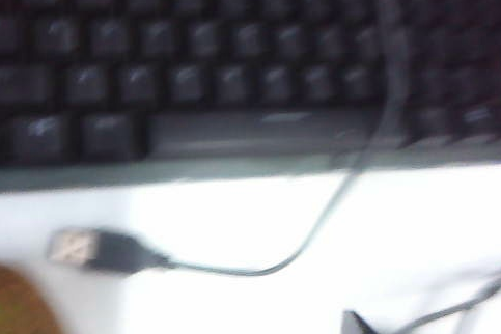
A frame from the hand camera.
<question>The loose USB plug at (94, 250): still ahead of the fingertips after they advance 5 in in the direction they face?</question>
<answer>no</answer>
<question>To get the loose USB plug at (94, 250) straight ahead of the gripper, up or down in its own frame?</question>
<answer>down</answer>
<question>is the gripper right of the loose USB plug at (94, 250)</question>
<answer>yes</answer>
